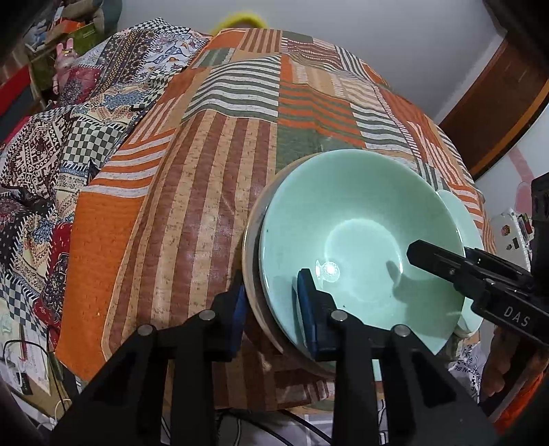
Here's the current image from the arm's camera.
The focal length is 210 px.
[INFO] distance camera to the point at (335,177): 13.9 centimeters.
[INFO] the point at (148,149) or the point at (337,57) farther away: The point at (337,57).
[INFO] the point at (176,330) z distance from camera: 6.8 centimeters.
[INFO] the point at (367,98) z distance from camera: 31.2 centimeters.
[INFO] the point at (152,174) farther than the point at (366,153) by: 3.9 centimeters.
